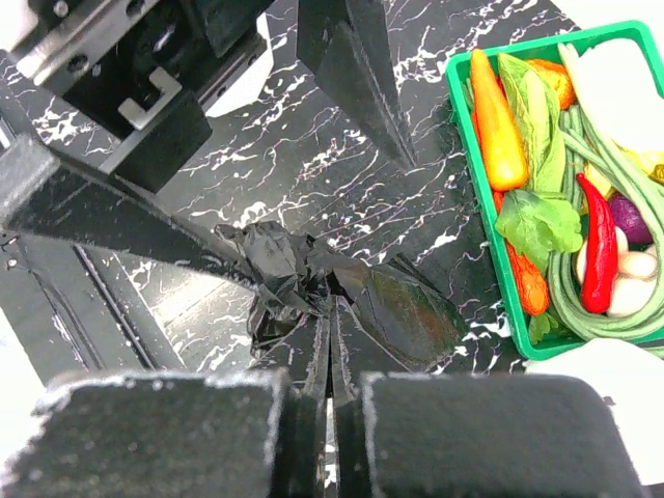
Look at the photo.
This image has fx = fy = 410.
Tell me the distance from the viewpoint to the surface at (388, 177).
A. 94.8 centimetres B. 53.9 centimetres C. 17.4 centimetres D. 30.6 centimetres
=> B
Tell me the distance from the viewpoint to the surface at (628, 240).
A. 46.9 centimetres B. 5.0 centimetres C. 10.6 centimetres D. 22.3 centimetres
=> A
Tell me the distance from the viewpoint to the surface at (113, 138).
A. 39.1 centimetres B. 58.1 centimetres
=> B
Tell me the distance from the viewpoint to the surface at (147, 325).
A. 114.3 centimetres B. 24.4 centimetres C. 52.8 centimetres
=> C
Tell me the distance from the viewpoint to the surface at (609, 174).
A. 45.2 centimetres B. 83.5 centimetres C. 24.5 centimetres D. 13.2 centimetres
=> A
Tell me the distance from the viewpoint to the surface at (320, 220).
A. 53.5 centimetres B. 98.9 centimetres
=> A
